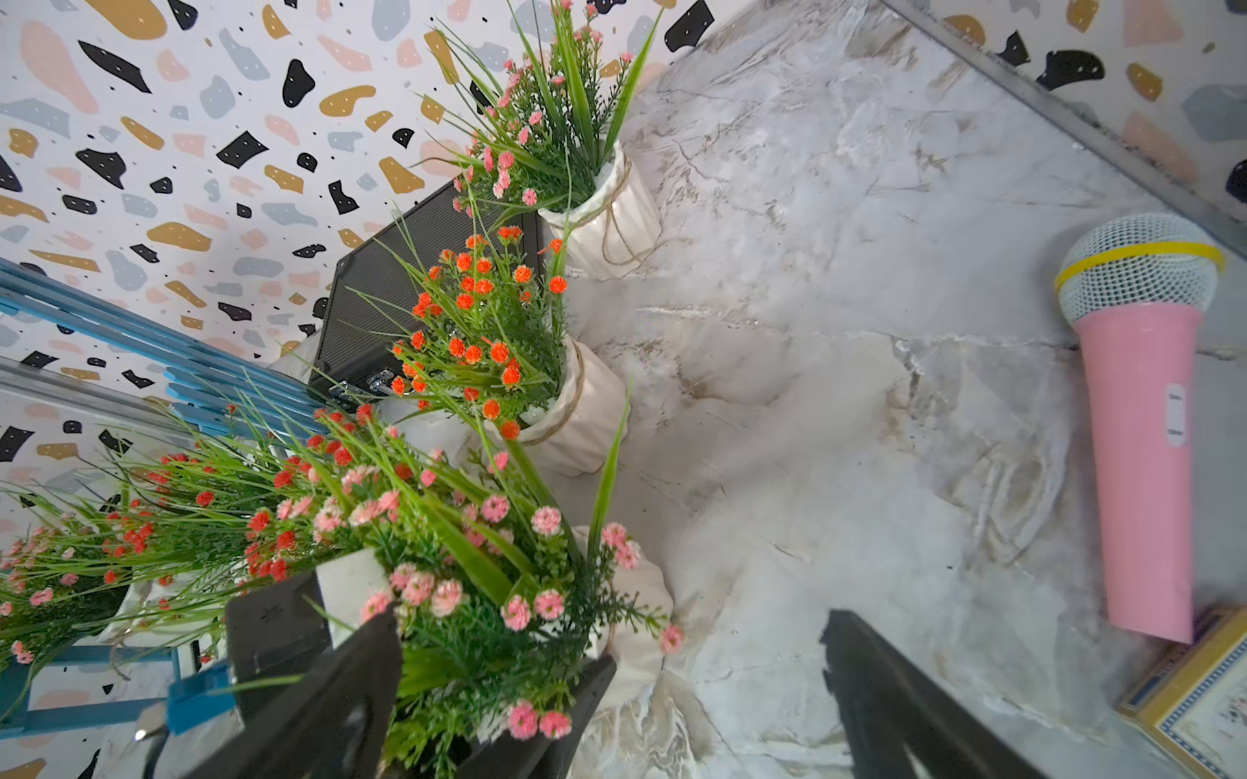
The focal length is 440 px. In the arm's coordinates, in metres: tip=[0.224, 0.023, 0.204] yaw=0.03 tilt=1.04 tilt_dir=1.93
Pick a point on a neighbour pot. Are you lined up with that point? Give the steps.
Neighbour pot: at (569, 439)
Spot straight below the gripper: (784, 638)
Offset right in the image: about -0.114 m
Offset up in the image: about 0.112 m
Image right, in the arm's axes = (cos(yaw), sin(yaw)) = (cos(0.03), sin(0.03)) = (1.000, 0.030)
Image up, in the arm's axes = (-sin(yaw), cos(yaw)) = (-0.030, 1.000)
Move = offset right * image right + offset up * image up = -0.114 * (1.000, 0.030) + 0.112 * (-0.030, 1.000) = (-0.117, 0.109) m
Goal = tip + move = (0.224, 0.023) + (-0.117, 0.109) = (0.107, 0.132) m
Length of the move = sqrt((-0.117)^2 + 0.109^2) = 0.160 m
Lined up (within 0.02 m)? 0.160 >= 0.02, so no
